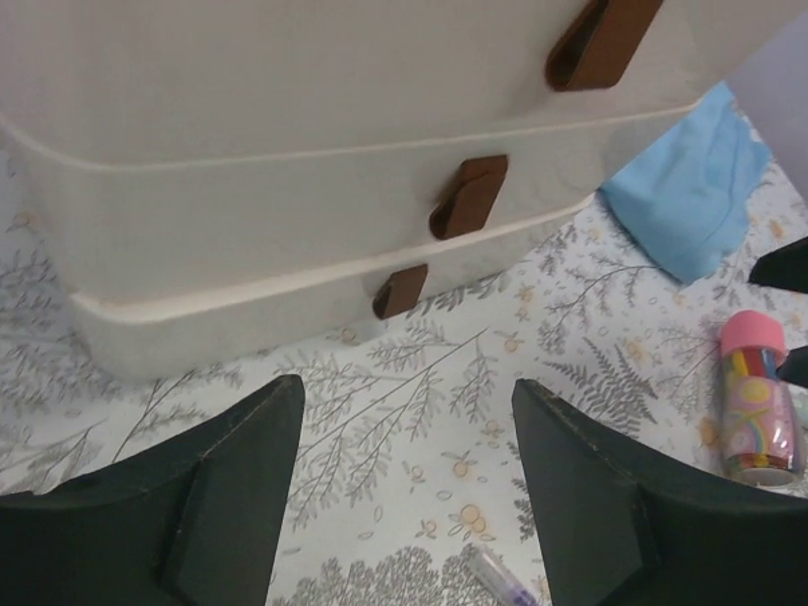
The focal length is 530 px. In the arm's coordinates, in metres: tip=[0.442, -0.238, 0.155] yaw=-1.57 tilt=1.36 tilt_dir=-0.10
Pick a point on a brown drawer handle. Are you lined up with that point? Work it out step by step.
Brown drawer handle: pixel (590, 56)
Spot straight below the gripper: (298, 472)
Error right in the picture ≈ 0.021 m
Error up in the picture ≈ 0.072 m
Picture right, in the arm's axes = (cos(yaw), sin(yaw)) = (cos(-1.57), sin(-1.57)) = (0.001, -1.000)
Picture up, in the arm's axes = (-sin(yaw), cos(yaw)) = (1.000, 0.001)
Move = error right × picture right + error up × picture up = 0.021 × (0.001, -1.000) + 0.072 × (1.000, 0.001) = (0.072, -0.021) m
New position = tip + move = (0.442, -0.238) + (0.072, -0.021) = (0.514, -0.259) m
Distance to move = √(0.072² + (-0.021)²) = 0.075 m
Lined up (within 0.02 m)? 0.075 ≥ 0.02, so no
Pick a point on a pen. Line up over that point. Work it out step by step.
Pen: pixel (483, 563)
Spot straight below the gripper: (298, 472)
Error right in the picture ≈ 0.102 m
Error up in the picture ≈ -0.039 m
Picture right, in the arm's axes = (cos(yaw), sin(yaw)) = (cos(-1.57), sin(-1.57)) = (0.001, -1.000)
Picture up, in the arm's axes = (-sin(yaw), cos(yaw)) = (1.000, 0.001)
Move = error right × picture right + error up × picture up = 0.102 × (0.001, -1.000) + (-0.039) × (1.000, 0.001) = (-0.039, -0.102) m
New position = tip + move = (0.442, -0.238) + (-0.039, -0.102) = (0.403, -0.340) m
Distance to move = √((-0.039)² + (-0.102)²) = 0.109 m
Lined up to begin with (within 0.02 m)? 0.109 ≥ 0.02, so no
